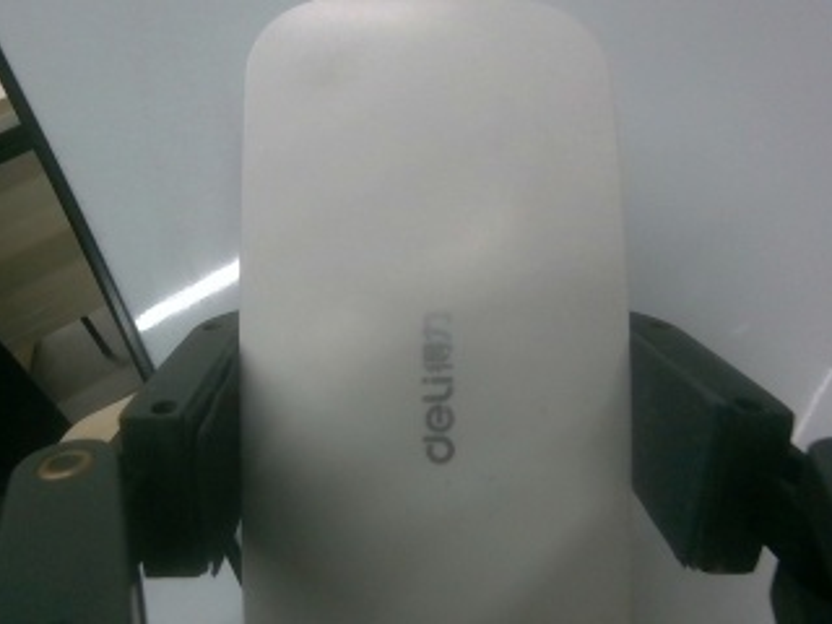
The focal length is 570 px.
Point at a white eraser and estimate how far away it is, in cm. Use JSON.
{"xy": [438, 414], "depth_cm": 8.6}
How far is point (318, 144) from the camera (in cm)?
8.9
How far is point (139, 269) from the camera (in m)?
0.114
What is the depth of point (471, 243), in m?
0.088
